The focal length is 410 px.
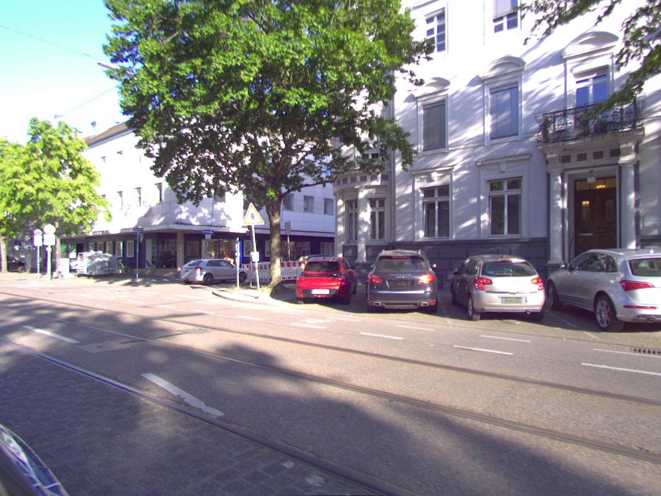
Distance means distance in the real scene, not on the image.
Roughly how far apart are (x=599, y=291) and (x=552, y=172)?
645 centimetres

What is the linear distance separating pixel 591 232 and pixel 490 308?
28.5 feet

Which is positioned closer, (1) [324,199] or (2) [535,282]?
(2) [535,282]

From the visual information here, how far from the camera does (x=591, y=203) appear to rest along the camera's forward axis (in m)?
15.1

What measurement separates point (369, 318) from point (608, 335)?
18.2ft

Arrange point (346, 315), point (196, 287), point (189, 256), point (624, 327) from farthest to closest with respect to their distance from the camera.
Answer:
1. point (189, 256)
2. point (196, 287)
3. point (346, 315)
4. point (624, 327)

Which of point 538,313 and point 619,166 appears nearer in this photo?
point 538,313

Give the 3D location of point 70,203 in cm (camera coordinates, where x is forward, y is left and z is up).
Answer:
(2786, 1715, 284)

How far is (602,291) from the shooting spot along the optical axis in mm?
8490

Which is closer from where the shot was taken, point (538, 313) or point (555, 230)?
point (538, 313)

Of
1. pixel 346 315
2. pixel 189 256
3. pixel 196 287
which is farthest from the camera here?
pixel 189 256

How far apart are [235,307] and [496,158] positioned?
11035 millimetres

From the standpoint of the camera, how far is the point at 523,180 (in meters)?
14.8

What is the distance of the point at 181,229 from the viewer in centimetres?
2908

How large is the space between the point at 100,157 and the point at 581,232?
37727 mm

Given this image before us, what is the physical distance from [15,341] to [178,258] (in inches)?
839

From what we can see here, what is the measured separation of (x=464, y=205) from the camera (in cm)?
1615

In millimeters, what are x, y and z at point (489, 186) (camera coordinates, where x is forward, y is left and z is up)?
(15728, -6146, 2301)

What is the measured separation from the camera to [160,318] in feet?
37.1

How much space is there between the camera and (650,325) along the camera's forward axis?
748 centimetres

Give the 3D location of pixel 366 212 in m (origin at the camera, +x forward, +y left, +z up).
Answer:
(19.59, -1.74, 1.66)

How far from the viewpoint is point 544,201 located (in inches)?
565

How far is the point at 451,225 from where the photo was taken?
53.9 feet
